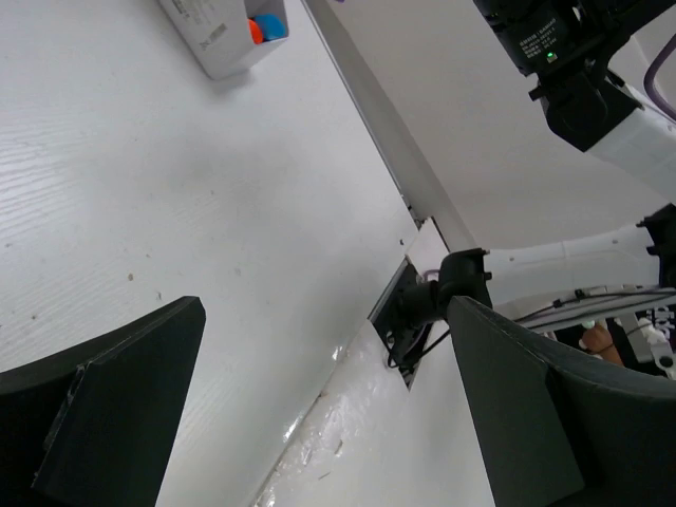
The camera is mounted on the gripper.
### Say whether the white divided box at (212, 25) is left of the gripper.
yes

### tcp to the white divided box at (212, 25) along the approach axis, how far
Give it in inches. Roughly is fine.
15

